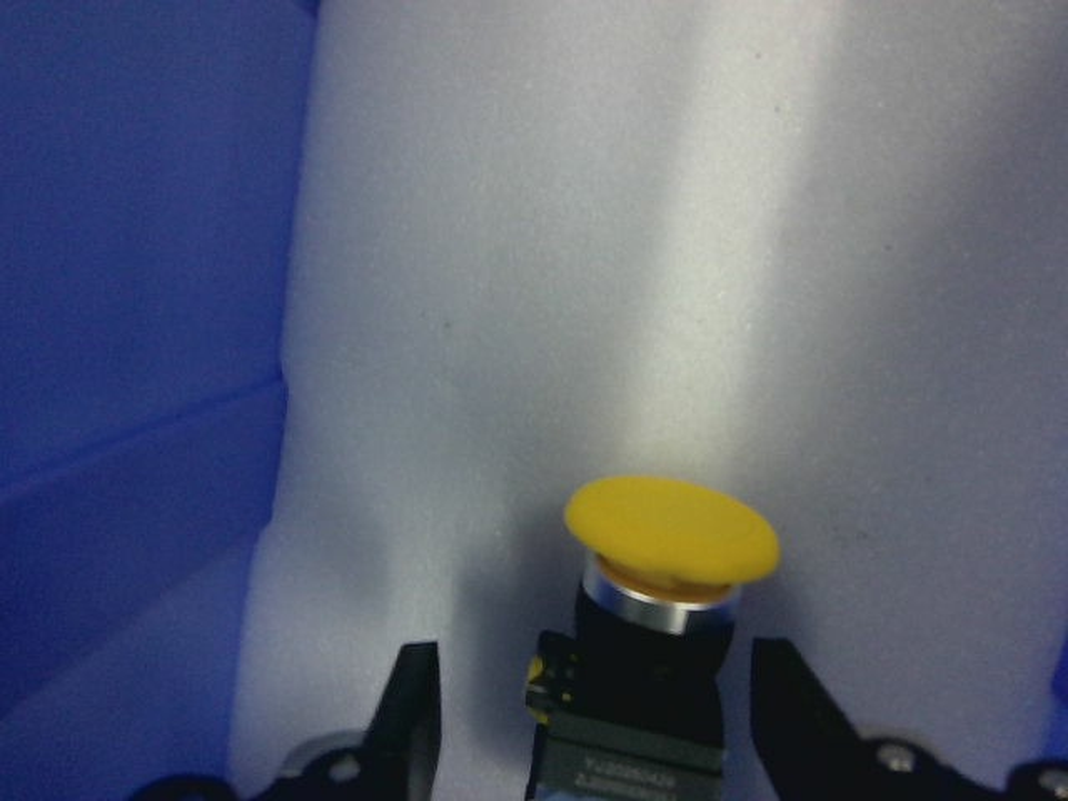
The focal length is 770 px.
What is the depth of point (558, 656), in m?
0.151
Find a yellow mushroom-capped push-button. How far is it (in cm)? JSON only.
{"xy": [673, 538], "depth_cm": 14.2}
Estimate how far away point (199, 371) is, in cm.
13.3
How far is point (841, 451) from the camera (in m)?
0.159
